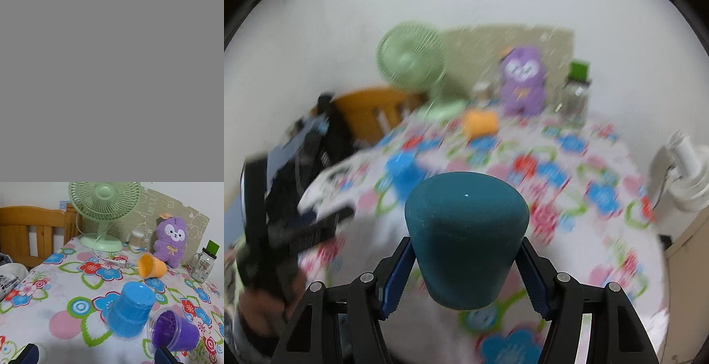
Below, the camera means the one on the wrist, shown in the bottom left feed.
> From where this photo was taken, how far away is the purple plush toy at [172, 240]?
52.2 cm
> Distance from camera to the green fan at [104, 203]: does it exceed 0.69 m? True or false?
false
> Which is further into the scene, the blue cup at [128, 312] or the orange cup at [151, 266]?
the orange cup
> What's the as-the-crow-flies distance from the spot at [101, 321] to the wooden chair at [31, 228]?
68.3 cm
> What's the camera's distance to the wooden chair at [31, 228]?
65.5 cm
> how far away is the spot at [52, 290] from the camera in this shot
27.8 cm
